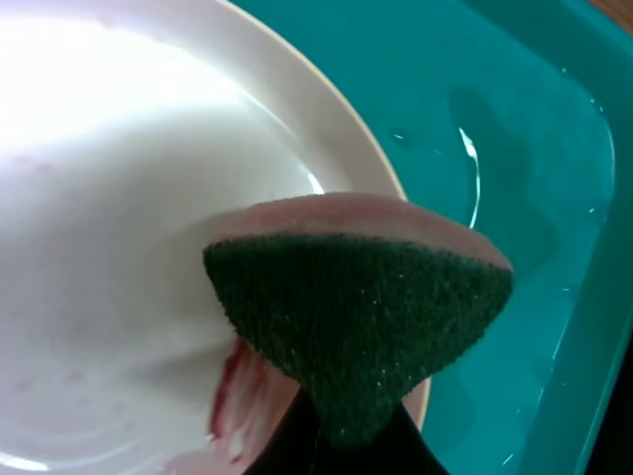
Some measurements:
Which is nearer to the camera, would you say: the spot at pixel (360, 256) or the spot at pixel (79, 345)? the spot at pixel (360, 256)
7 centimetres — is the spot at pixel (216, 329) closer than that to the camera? no
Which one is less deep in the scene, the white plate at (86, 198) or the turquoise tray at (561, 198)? the white plate
